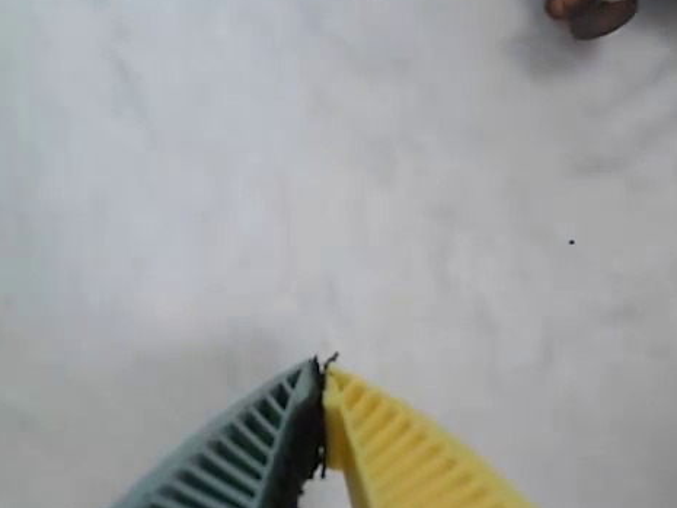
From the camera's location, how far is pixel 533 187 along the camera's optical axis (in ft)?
0.470

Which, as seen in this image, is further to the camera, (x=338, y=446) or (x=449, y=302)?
(x=449, y=302)

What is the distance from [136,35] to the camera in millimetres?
157

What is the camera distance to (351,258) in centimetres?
14.4

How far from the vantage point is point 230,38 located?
0.155 m

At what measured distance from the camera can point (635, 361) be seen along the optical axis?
13.5 cm

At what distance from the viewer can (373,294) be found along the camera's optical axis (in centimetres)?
14.2

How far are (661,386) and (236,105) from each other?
111 mm

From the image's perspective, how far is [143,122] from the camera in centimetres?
15.3

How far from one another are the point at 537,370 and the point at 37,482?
0.354ft

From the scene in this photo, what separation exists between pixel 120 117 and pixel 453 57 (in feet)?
0.254

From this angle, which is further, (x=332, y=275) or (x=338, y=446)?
(x=332, y=275)

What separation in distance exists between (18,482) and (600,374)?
124mm

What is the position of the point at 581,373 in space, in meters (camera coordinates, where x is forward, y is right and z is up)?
(0.135, 0.051, -0.025)

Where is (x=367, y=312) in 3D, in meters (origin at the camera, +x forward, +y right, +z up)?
(0.141, 0.006, -0.013)

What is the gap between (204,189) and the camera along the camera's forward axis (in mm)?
149

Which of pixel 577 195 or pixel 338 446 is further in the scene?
pixel 577 195

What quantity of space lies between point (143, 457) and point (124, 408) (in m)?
0.011

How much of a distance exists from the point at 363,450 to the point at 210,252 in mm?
61

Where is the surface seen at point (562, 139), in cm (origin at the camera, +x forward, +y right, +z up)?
(14.5, 5.0, 2.6)

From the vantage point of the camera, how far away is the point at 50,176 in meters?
0.152
